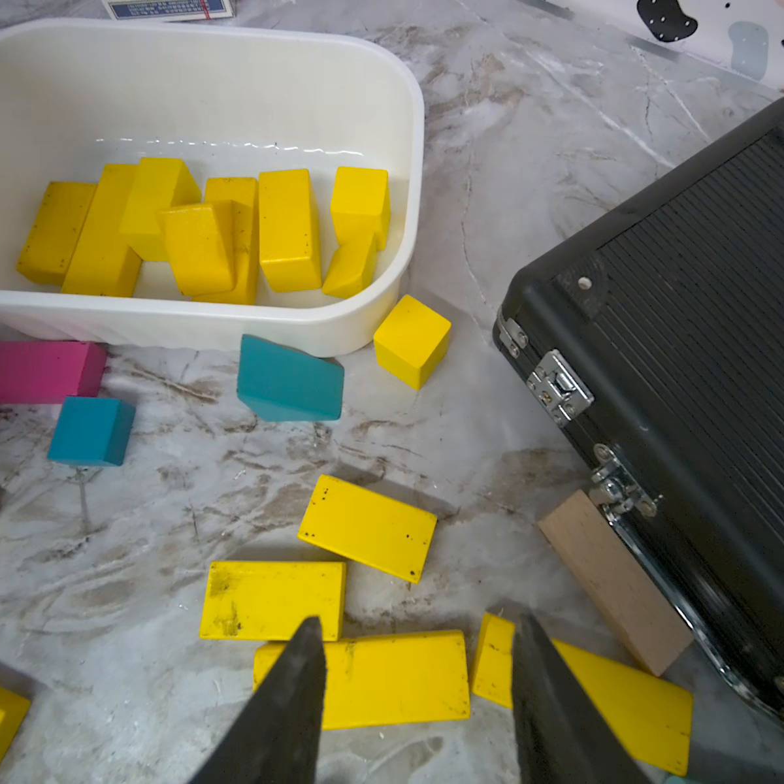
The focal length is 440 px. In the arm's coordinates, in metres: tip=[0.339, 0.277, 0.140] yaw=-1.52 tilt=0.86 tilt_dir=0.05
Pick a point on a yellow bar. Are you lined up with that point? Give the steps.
Yellow bar: pixel (399, 679)
Where the gripper would land if lowered vertically: (422, 613)
Error right in the picture ≈ -0.009 m
Error up in the picture ≈ -0.024 m
Picture right, in the arm's axes = (cos(yaw), sin(yaw)) = (cos(-1.52), sin(-1.52)) = (0.051, -0.999)
Picture up, in the arm's axes = (-sin(yaw), cos(yaw)) = (0.999, 0.051)
Move = error right × picture right + error up × picture up = -0.009 × (0.051, -0.999) + (-0.024) × (0.999, 0.051) = (-0.024, 0.008) m
Goal = tip + move = (0.339, 0.277) + (-0.024, 0.008) = (0.315, 0.285) m
Distance to move = √((-0.024)² + 0.008²) = 0.025 m
Lined up (within 0.02 m)? 0.025 ≥ 0.02, so no
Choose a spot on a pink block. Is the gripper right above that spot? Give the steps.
Pink block: pixel (32, 370)
Where the gripper would land if lowered vertically: (422, 613)
Error right in the picture ≈ -0.202 m
Error up in the picture ≈ 0.105 m
Picture right, in the arm's axes = (cos(yaw), sin(yaw)) = (cos(-1.52), sin(-1.52)) = (0.051, -0.999)
Picture up, in the arm's axes = (-sin(yaw), cos(yaw)) = (0.999, 0.051)
Move = error right × picture right + error up × picture up = -0.202 × (0.051, -0.999) + 0.105 × (0.999, 0.051) = (0.095, 0.207) m
Goal = tip + move = (0.339, 0.277) + (0.095, 0.207) = (0.434, 0.484) m
Distance to move = √(0.095² + 0.207²) = 0.228 m
Lined up (within 0.02 m)? 0.228 ≥ 0.02, so no
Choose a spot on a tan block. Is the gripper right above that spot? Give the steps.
Tan block: pixel (608, 576)
Where the gripper would land if lowered vertically: (422, 613)
Error right in the picture ≈ 0.086 m
Error up in the picture ≈ 0.016 m
Picture right, in the arm's axes = (cos(yaw), sin(yaw)) = (cos(-1.52), sin(-1.52)) = (0.051, -0.999)
Picture up, in the arm's axes = (-sin(yaw), cos(yaw)) = (0.999, 0.051)
Move = error right × picture right + error up × picture up = 0.086 × (0.051, -0.999) + 0.016 × (0.999, 0.051) = (0.020, -0.085) m
Goal = tip + move = (0.339, 0.277) + (0.020, -0.085) = (0.359, 0.192) m
Distance to move = √(0.020² + (-0.085)²) = 0.087 m
Lined up (within 0.02 m)? 0.087 ≥ 0.02, so no
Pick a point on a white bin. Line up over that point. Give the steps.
White bin: pixel (181, 40)
Where the gripper would land if lowered vertically: (422, 613)
Error right in the picture ≈ -0.133 m
Error up in the picture ≈ 0.267 m
Picture right, in the arm's axes = (cos(yaw), sin(yaw)) = (cos(-1.52), sin(-1.52)) = (0.051, -0.999)
Picture up, in the arm's axes = (-sin(yaw), cos(yaw)) = (0.999, 0.051)
Move = error right × picture right + error up × picture up = -0.133 × (0.051, -0.999) + 0.267 × (0.999, 0.051) = (0.260, 0.146) m
Goal = tip + move = (0.339, 0.277) + (0.260, 0.146) = (0.599, 0.423) m
Distance to move = √(0.260² + 0.146²) = 0.298 m
Lined up before moving (within 0.02 m)? 0.298 ≥ 0.02, so no
